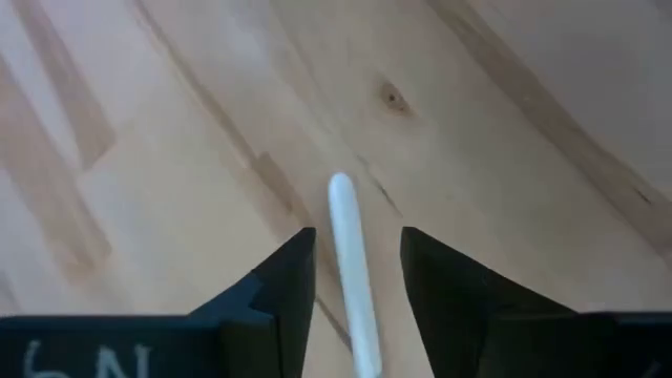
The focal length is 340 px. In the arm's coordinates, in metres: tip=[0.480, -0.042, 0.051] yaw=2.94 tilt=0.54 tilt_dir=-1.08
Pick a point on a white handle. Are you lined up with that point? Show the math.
White handle: at (349, 242)
Where the gripper would land: (397, 234)
Offset right in the image ≈ -0.020 m
Offset up in the image ≈ -0.004 m
Image right, in the arm's axes = (cos(yaw), sin(yaw)) = (cos(2.94), sin(2.94)) = (-0.980, 0.200)
Image up, in the arm's axes = (-sin(yaw), cos(yaw)) = (-0.200, -0.980)
Move = offset right × image right + offset up × image up = -0.020 × (-0.980, 0.200) + (-0.004) × (-0.200, -0.980) = (0.020, 0.000) m
Target = tip + move = (0.480, -0.042) + (0.020, 0.000) = (0.500, -0.042) m
Distance to move = √(0.020² + 0.000²) = 0.02000 m
Lined up (within 0.02 m)? 0.02000 ≥ 0.02, so no
